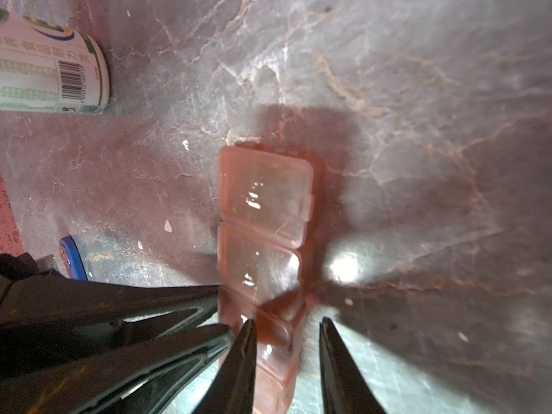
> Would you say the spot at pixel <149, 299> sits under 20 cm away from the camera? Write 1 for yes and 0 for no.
1
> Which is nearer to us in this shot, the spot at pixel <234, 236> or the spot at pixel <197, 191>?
the spot at pixel <234, 236>
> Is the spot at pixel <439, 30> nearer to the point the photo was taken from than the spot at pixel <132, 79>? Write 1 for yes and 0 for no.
1
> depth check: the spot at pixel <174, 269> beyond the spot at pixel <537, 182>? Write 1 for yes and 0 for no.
1
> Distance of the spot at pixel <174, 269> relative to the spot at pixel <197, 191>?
6.7 cm
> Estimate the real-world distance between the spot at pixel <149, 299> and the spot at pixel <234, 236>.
4.6 cm
